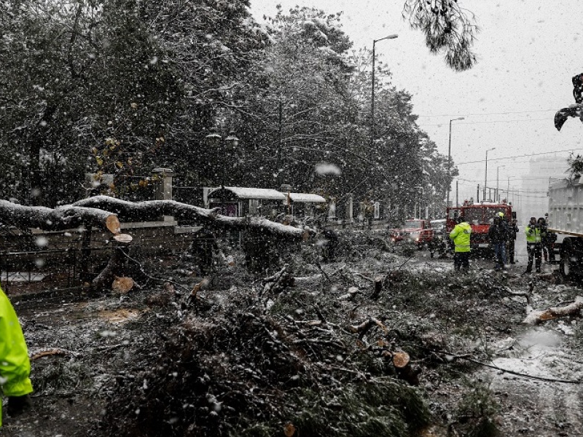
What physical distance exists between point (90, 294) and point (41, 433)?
22.0 feet

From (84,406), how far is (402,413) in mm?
3064

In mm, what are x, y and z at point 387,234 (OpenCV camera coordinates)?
(4645, 793, 23722)

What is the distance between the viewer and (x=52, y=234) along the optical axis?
1332cm

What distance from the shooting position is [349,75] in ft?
121

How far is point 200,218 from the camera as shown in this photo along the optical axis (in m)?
11.6

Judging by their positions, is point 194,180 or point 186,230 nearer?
point 186,230

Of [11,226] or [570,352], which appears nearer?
[570,352]

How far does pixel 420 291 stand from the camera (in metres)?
10.1

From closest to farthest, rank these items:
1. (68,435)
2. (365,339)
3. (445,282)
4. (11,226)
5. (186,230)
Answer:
(68,435) → (365,339) → (445,282) → (11,226) → (186,230)

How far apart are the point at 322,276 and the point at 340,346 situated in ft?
18.2

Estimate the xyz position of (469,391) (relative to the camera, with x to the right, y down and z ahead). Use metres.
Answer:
(1.88, 1.83, 5.14)

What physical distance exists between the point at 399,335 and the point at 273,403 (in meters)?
2.62

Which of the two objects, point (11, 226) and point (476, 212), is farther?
point (476, 212)

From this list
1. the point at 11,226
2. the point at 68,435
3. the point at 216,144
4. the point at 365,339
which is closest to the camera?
the point at 68,435

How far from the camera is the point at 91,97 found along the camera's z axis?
50.4 feet

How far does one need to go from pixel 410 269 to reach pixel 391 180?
89.4 feet

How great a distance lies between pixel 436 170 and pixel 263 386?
6272 centimetres

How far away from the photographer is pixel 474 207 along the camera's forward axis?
2018cm

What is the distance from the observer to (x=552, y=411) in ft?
15.7

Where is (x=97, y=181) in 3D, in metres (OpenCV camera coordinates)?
(-5.87, -1.12, 15.25)

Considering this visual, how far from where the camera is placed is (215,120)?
23890mm

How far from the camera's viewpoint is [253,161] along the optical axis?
28.7 m
